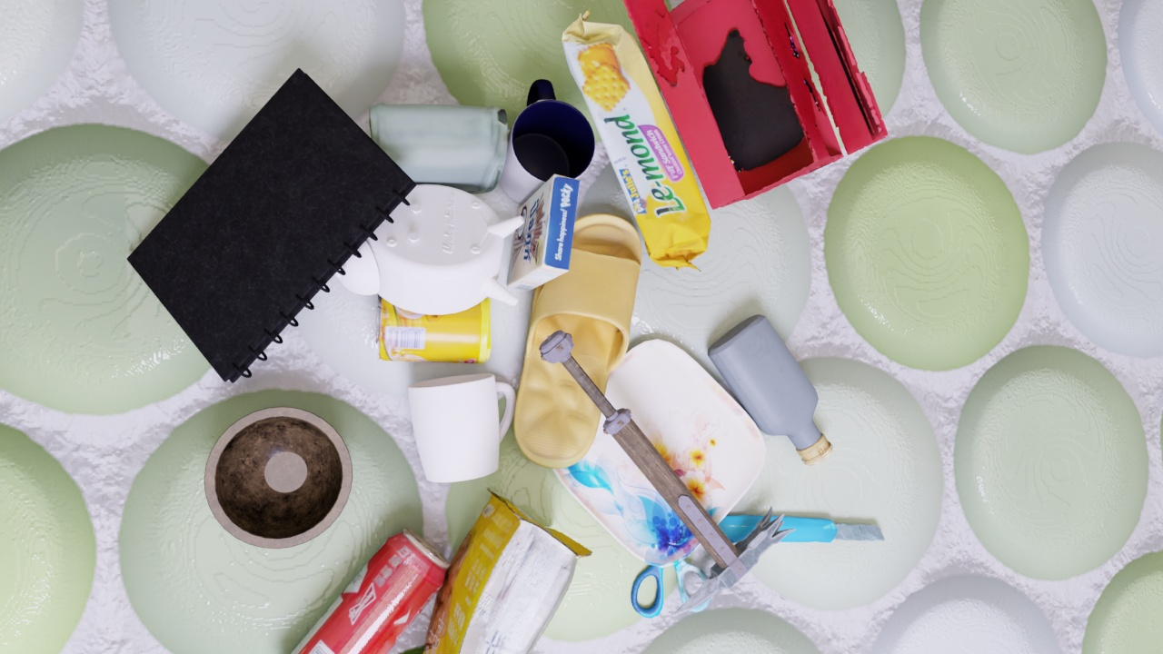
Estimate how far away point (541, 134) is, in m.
0.766
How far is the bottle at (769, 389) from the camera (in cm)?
87.0
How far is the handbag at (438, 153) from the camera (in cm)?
77.7
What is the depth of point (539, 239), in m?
0.757
